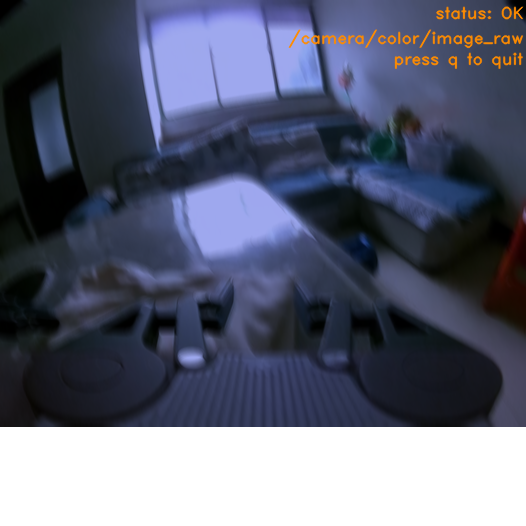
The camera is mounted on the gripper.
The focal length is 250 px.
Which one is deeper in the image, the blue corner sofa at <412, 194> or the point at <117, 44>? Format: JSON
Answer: {"value": "point at <117, 44>"}
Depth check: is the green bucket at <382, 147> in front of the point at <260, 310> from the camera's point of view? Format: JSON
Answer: {"value": false}
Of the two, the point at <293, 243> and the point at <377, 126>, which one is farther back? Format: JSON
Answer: {"value": "point at <377, 126>"}
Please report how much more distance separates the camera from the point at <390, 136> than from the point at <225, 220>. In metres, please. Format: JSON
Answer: {"value_m": 1.26}
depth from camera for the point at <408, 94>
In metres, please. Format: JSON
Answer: {"value_m": 1.60}
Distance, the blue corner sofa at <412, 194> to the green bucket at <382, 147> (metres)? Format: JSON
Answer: {"value_m": 0.78}
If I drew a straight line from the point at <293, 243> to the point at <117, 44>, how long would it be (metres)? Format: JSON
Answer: {"value_m": 2.36}
